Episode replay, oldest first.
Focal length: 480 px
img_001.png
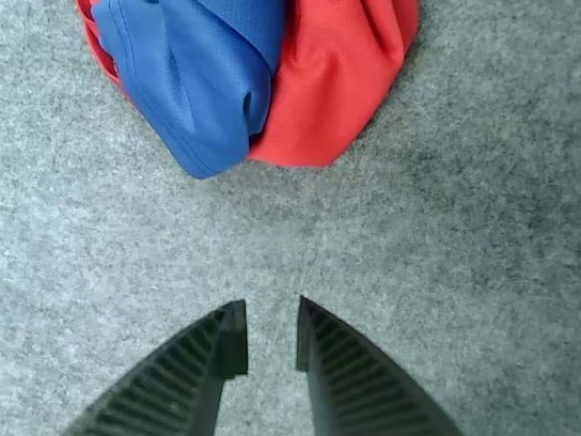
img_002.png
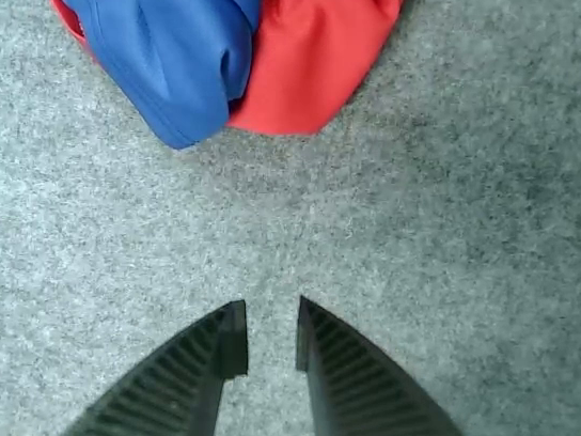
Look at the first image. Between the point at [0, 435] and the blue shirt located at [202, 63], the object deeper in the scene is the point at [0, 435].
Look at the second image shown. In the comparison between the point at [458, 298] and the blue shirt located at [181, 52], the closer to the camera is the blue shirt located at [181, 52].
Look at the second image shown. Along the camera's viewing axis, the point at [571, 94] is 21 cm out.
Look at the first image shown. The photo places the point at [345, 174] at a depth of 24 cm.
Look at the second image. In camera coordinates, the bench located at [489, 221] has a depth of 22 cm.
